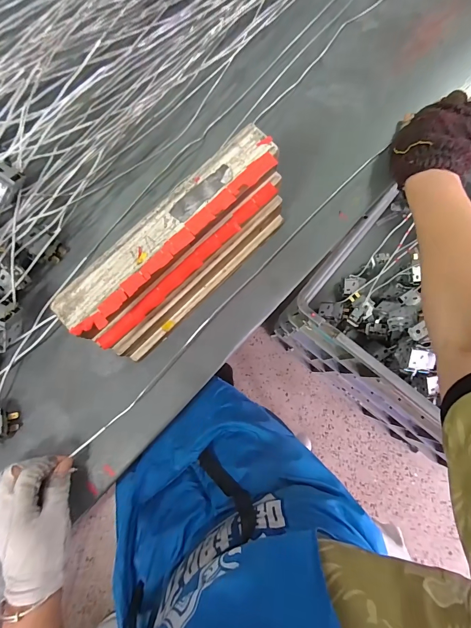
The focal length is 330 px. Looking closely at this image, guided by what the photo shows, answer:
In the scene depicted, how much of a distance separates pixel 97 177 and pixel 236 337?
0.875 ft

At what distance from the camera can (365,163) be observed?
1.392 ft

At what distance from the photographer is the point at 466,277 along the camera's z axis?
0.972ft

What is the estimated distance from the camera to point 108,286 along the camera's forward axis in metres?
0.288

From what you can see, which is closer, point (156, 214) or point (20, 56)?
point (156, 214)

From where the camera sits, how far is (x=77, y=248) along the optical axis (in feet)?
1.377

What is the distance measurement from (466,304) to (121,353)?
338 millimetres

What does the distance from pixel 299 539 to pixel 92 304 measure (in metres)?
0.271

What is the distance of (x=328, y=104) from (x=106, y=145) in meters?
0.303

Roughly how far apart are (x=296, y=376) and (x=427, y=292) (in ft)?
2.589

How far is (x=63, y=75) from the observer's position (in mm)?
389

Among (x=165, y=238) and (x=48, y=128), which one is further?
(x=48, y=128)

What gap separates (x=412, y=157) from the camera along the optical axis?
38.1 centimetres

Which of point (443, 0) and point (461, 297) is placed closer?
point (461, 297)

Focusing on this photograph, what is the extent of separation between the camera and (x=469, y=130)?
0.380 metres

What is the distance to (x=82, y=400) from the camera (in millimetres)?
395

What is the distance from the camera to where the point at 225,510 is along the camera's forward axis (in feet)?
1.643

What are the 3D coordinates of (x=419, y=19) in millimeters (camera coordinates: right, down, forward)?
(263, -422, 467)

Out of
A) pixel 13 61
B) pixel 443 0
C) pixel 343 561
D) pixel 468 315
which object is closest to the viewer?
pixel 343 561

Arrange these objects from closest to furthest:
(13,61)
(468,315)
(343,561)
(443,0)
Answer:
(343,561) < (468,315) < (13,61) < (443,0)

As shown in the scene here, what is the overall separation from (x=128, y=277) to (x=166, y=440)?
1.341ft

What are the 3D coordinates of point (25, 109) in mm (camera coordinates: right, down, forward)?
(-239, -234, 372)

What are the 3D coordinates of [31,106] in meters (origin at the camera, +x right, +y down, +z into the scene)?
(-0.234, -0.237, 0.373)
